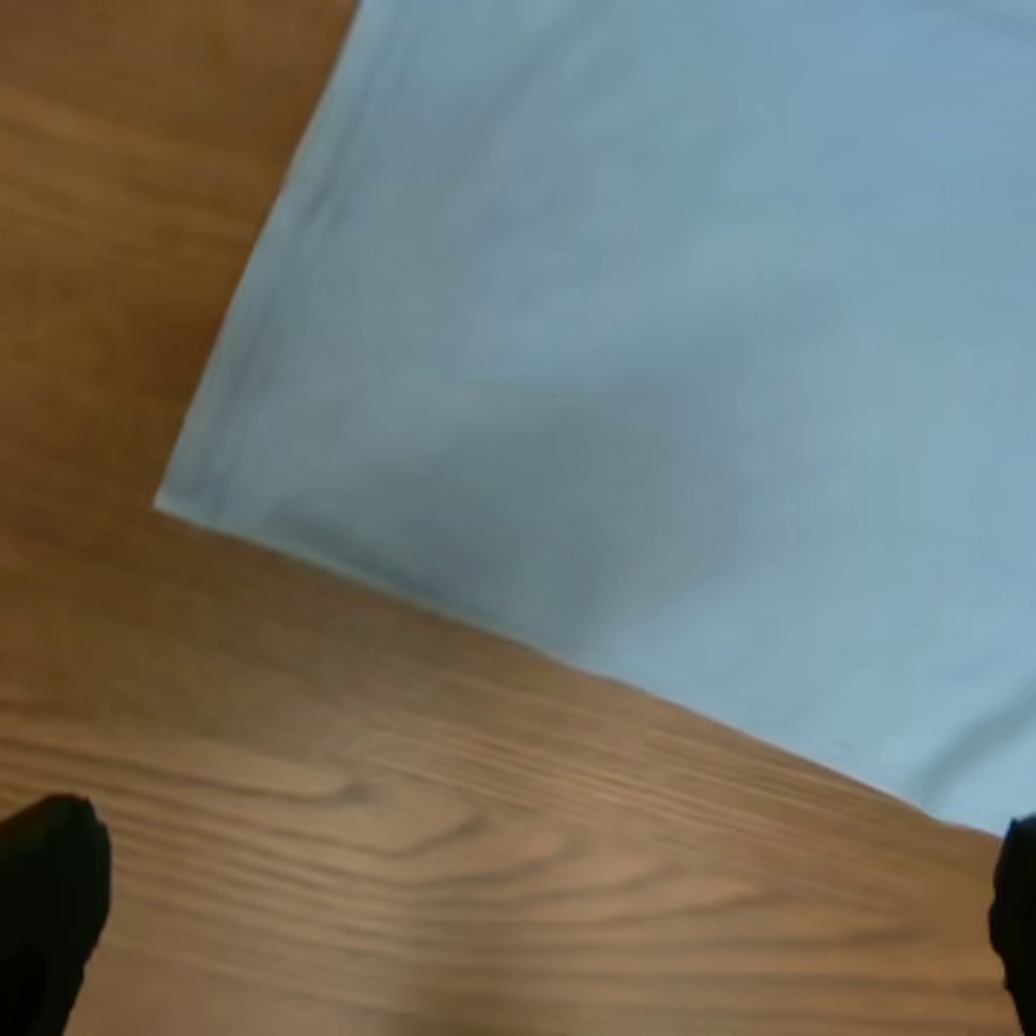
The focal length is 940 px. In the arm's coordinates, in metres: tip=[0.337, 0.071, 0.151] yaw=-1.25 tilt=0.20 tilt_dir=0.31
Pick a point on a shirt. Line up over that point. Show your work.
Shirt: pixel (870, 375)
Going straight down, the gripper lands at: (552, 496)
Error right in the image ≈ 0.082 m
Error up in the image ≈ 0.033 m
Image right, in the arm's axes = (cos(yaw), sin(yaw)) = (cos(-1.25), sin(-1.25)) = (0.315, -0.949)
Image up, in the arm's axes = (-sin(yaw), cos(yaw)) = (0.949, 0.315)
Move = error right × image right + error up × image up = 0.082 × (0.315, -0.949) + 0.033 × (0.949, 0.315) = (0.057, -0.067) m
Goal = tip + move = (0.337, 0.071) + (0.057, -0.067) = (0.394, 0.004) m
Length of the move = √(0.057² + (-0.067)²) = 0.088 m
Lined up before the move (within 0.02 m)? 0.088 ≥ 0.02, so no
